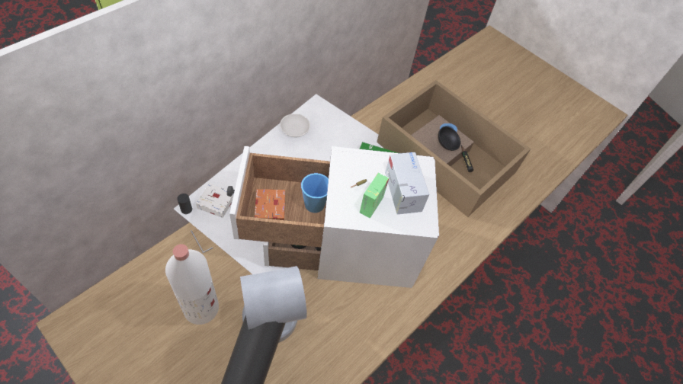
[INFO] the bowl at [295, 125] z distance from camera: 1.64 meters
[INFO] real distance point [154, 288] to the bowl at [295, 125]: 0.67 meters
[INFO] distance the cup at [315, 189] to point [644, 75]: 1.24 meters
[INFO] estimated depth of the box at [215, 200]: 1.43 meters
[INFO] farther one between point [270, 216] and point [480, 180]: point [480, 180]
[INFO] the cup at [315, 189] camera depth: 1.30 meters
